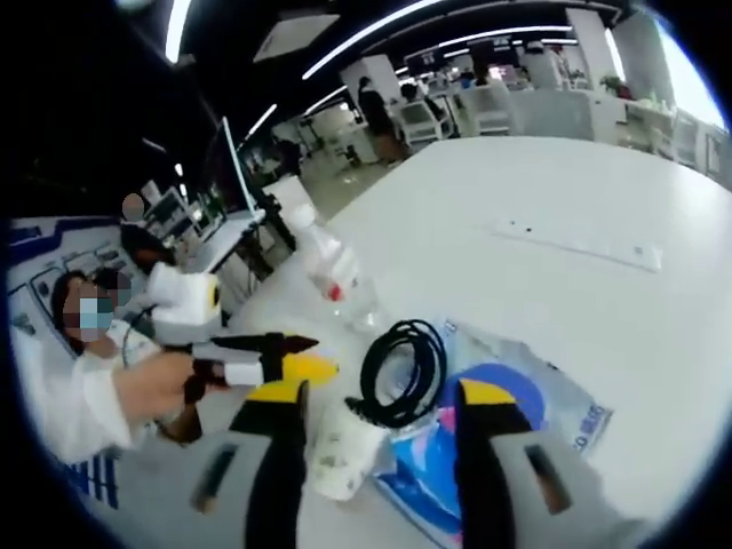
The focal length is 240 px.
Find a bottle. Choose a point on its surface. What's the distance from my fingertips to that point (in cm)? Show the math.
Where the fingertips would meet: pixel (395, 375), depth ≈ 12.8 cm
Bottle: pixel (332, 263), depth ≈ 25.2 cm
Ahead = object depth - fingertip depth = 25.2 - 12.8 = 12.4 cm
Right of the fingertips ≈ -5.8 cm
Down from the fingertips ≈ -7.1 cm
Distance = √(ahead² + right² + down²) = √(12.4² + (-5.8)² + (-7.1)²) = 15.4 cm
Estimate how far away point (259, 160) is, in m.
4.634
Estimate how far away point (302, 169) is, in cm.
486.3
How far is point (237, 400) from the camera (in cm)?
30.9
